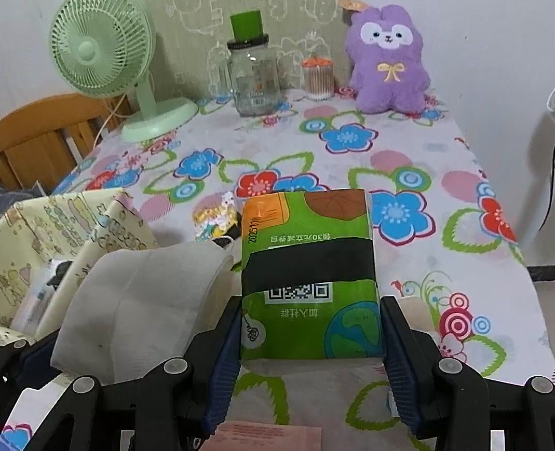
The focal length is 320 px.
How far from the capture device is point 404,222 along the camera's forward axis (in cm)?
30.0

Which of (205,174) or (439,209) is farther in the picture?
(205,174)

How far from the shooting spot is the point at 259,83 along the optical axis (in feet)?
1.660

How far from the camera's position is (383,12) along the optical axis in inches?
18.48

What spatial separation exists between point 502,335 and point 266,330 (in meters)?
0.204

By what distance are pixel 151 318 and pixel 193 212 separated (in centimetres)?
26.7

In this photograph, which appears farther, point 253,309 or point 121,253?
point 121,253

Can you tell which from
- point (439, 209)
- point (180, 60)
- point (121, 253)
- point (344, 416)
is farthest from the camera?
point (180, 60)

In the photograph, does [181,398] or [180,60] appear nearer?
[181,398]

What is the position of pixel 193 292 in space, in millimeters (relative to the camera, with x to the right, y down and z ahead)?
(-33, 26, 118)

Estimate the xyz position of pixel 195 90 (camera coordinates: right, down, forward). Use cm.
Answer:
(-19.6, -31.1, 68.0)

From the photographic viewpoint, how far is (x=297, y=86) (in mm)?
637

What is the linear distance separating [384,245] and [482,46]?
1.755 ft

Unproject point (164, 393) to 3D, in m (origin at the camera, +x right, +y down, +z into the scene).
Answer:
(-0.029, 0.041, 0.068)

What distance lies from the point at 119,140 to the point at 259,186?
1.338ft

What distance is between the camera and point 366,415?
178 millimetres

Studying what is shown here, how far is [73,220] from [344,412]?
0.297m

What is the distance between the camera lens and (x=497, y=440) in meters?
0.137

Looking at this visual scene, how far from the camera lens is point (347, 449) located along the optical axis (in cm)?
16.4

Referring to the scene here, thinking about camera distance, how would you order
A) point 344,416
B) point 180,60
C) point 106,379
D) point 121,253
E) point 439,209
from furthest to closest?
1. point 180,60
2. point 439,209
3. point 344,416
4. point 121,253
5. point 106,379

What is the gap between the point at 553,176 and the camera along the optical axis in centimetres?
47.0

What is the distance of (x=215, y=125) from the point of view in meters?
0.550

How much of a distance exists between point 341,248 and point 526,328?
0.670ft
